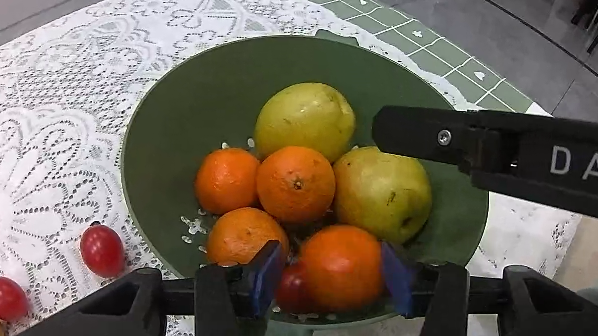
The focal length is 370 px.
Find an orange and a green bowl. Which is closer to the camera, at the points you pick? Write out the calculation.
Orange: at (340, 268), depth ≈ 14.9 cm
Green bowl: at (172, 137), depth ≈ 20.6 cm
Depths: 14.9 < 20.6
Closer: orange
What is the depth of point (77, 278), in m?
0.188
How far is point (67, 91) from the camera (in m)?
0.293
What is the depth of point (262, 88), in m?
0.257
